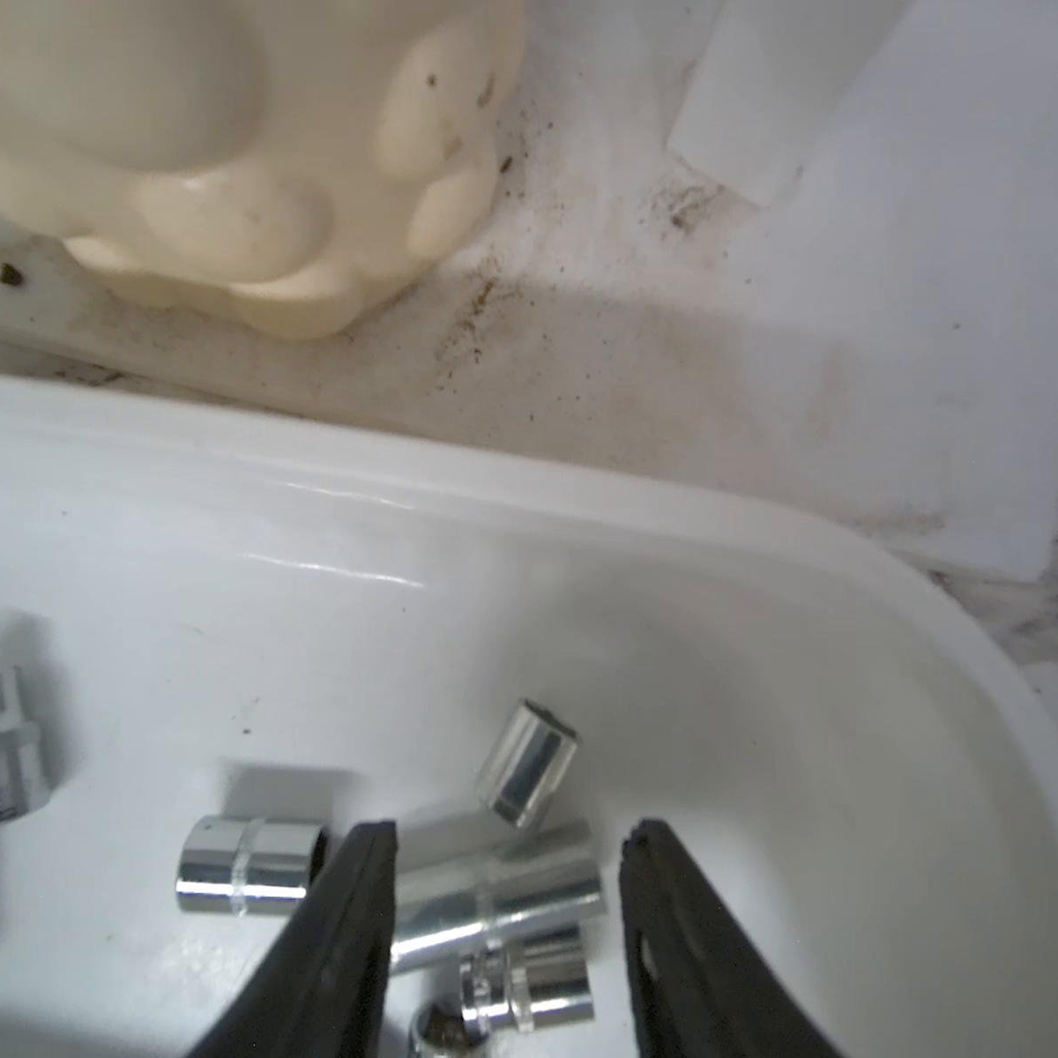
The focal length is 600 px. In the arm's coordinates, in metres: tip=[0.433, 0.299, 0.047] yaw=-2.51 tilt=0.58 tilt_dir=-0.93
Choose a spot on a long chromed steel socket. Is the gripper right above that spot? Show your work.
Long chromed steel socket: pixel (510, 890)
Where the gripper would land: (496, 805)
Gap right in the image ≈ 0.002 m
Gap up in the image ≈ -0.014 m
Image right, in the arm's axes = (cos(yaw), sin(yaw)) = (cos(-2.51), sin(-2.51)) = (-0.807, -0.590)
Image up, in the arm's axes = (-sin(yaw), cos(yaw)) = (0.590, -0.807)
Move = gap right · image right + gap up · image up = 0.002 · (-0.807, -0.590) + (-0.014) · (0.590, -0.807) = (-0.010, 0.010) m
New position = tip + move = (0.433, 0.299) + (-0.010, 0.010) = (0.423, 0.309) m
Length of the move = √((-0.010)² + 0.010²) = 0.014 m
Lined up (within 0.02 m)? 0.014 < 0.02, so yes
